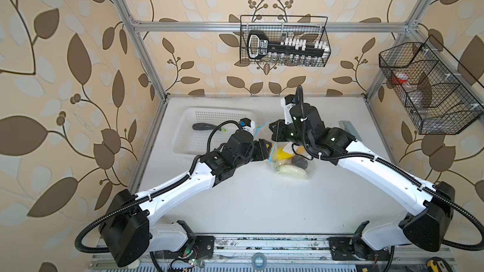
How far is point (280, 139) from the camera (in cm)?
65.6
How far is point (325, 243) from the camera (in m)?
0.774
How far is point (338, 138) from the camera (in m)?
0.527
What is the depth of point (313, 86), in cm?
121.6
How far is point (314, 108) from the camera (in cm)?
54.6
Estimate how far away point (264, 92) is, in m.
1.255
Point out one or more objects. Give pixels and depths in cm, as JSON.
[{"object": "white radish toy", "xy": [296, 172], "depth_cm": 88.0}]
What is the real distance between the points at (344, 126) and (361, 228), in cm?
49.5
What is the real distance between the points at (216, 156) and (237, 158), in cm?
6.4
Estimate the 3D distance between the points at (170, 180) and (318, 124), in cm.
38.6
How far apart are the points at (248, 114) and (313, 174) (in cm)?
39.3
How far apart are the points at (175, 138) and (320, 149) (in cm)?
65.4
